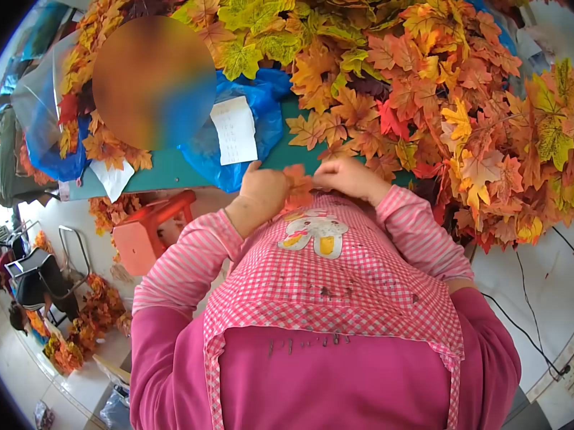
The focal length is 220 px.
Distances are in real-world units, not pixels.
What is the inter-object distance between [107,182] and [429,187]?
35.42 inches

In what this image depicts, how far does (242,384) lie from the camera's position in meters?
0.12

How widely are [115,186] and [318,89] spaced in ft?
2.04

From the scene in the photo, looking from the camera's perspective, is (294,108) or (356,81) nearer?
(356,81)

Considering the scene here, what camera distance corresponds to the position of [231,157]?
1.514 ft

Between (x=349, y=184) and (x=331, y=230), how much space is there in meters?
0.12

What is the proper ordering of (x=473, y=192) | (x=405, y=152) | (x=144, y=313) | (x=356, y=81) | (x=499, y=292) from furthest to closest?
(x=499, y=292)
(x=405, y=152)
(x=356, y=81)
(x=473, y=192)
(x=144, y=313)

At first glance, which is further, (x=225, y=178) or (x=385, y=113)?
(x=225, y=178)

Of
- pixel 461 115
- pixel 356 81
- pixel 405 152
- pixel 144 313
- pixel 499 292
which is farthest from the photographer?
pixel 499 292

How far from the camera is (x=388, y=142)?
0.45 meters

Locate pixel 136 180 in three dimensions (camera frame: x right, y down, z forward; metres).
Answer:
(-0.432, -0.098, 0.521)

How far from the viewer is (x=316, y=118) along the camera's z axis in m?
0.45

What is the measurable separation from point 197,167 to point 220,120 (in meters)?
0.12

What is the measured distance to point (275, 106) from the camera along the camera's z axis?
0.42 metres

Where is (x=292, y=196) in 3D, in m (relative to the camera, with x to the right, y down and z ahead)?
(0.011, -0.037, 0.449)

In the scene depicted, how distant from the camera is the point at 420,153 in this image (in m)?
0.45

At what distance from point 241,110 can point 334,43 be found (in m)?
0.24

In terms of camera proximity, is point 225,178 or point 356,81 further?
point 225,178

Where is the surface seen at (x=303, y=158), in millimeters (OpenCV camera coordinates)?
(35, -123, 475)

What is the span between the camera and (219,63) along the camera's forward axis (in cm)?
33.6

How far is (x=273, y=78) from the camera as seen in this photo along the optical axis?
14.66 inches

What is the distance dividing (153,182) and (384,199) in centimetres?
56.6

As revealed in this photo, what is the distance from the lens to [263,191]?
32.7cm
